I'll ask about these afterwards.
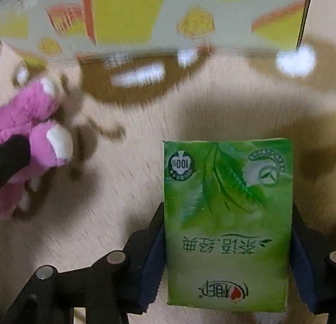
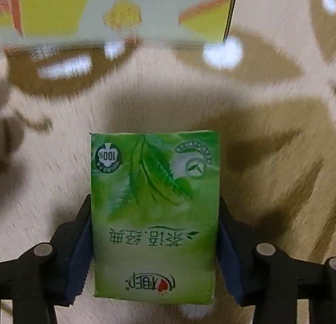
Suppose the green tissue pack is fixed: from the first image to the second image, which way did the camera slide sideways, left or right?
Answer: right
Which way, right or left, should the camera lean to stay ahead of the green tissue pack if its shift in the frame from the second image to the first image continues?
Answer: right
